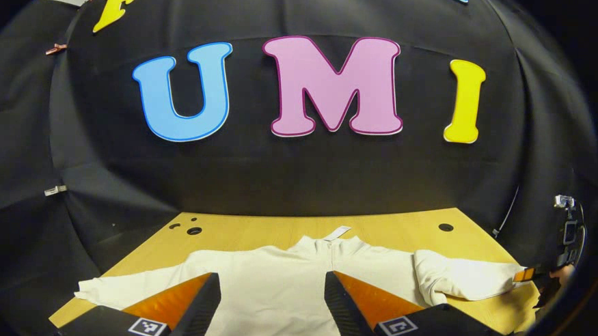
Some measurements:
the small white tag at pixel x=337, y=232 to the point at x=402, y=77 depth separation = 0.107 m
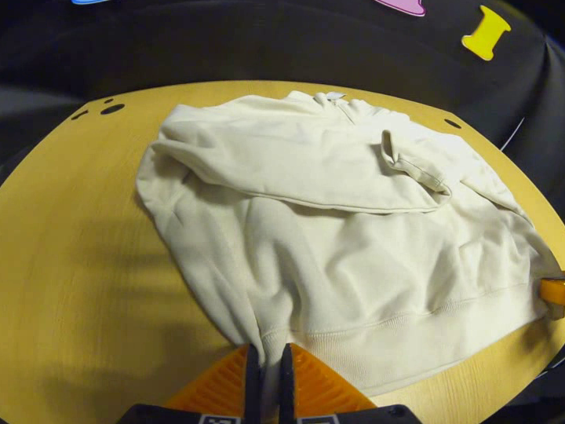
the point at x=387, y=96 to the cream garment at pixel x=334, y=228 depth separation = 0.368 m
